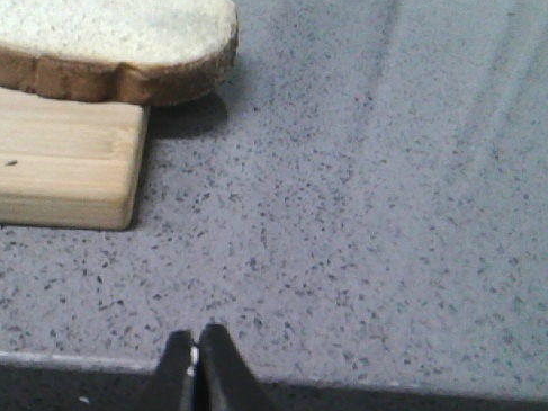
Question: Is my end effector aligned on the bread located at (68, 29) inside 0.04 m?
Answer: no

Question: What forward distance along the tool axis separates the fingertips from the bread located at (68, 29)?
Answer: 15.5 cm

